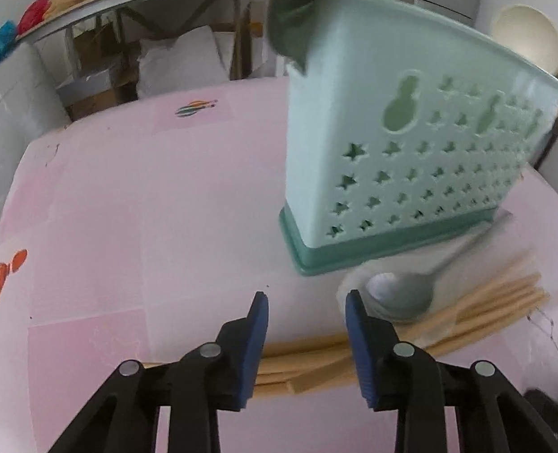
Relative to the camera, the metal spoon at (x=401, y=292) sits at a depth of 149 millimeters.
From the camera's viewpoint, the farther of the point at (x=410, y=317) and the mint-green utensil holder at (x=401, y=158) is the point at (x=410, y=317).
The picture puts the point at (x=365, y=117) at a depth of 90 millimeters.
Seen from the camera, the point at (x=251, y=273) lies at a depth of 158 millimeters.
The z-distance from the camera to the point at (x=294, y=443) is 96 millimeters.
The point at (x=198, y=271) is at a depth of 158 millimeters.
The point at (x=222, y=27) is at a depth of 1235 millimeters.
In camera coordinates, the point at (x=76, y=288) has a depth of 144 millimeters.
